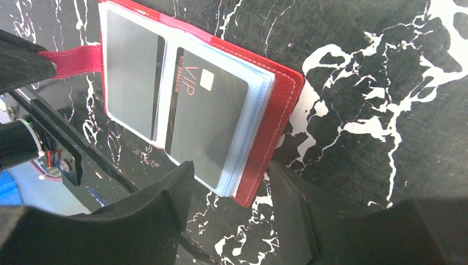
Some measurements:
Prompt: Tell me whether the jaws would still fall short of the thin card seen at (208, 90) once pushed 3 inches along their axis. Reply YES or NO.
Response: NO

Prompt: Tell me how far into the scene the card holder seen at (270, 90) sits, measured from the camera. A rough figure will do. Don't use digits.
Response: Five inches

Prompt: Relative to my gripper, is the thin card seen at (208, 90) on the left or the right?
Response: Left

Prompt: I need to center on the card holder seen at (270, 90). Shift left or right?
Response: Right

